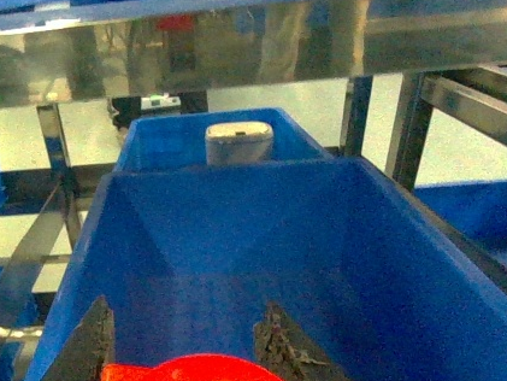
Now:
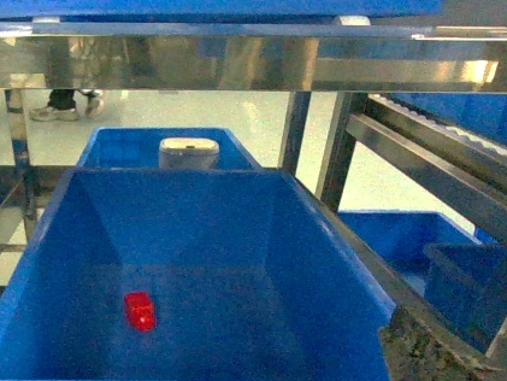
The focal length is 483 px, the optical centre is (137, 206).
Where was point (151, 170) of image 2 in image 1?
[200, 168]
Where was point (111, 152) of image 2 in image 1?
[152, 145]
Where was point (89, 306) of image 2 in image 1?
[142, 330]
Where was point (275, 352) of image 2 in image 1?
[367, 379]
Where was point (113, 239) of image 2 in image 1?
[163, 248]
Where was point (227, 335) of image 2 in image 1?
hidden
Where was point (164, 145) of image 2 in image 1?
[210, 133]
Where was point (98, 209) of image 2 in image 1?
[143, 216]
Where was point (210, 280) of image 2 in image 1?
[277, 288]
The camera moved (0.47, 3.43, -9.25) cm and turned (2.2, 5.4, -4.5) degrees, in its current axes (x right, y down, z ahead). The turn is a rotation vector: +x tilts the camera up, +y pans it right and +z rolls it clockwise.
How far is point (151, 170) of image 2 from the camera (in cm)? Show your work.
In image 1: (200, 168)
Lens distortion: small
Without the rotation = (200, 168) rotated by (-2.2, -5.4, 4.5) degrees = (156, 190)
Disparity in y = 190 - 170 = 20 px
Pixels from centre = 190 - 206 = -16 px
Depth = (focal length · move down - pixels from centre · move ahead) / disparity = (483 · 3.43 - (-16) · (-9.25)) / 20 = (1656.69 - 148) / 20 = 1508.69 / 20 = 75.4 cm
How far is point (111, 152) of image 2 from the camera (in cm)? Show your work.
In image 1: (152, 145)
Lens distortion: small
Without the rotation = (152, 145) rotated by (-2.2, -5.4, 4.5) degrees = (111, 163)
Disparity in y = 163 - 152 = 11 px
Pixels from centre = 163 - 206 = -43 px
Depth = (focal length · move down - pixels from centre · move ahead) / disparity = (483 · 3.43 - (-43) · (-9.25)) / 11 = (1656.69 - 397.75) / 11 = 1258.94 / 11 = 114.4 cm
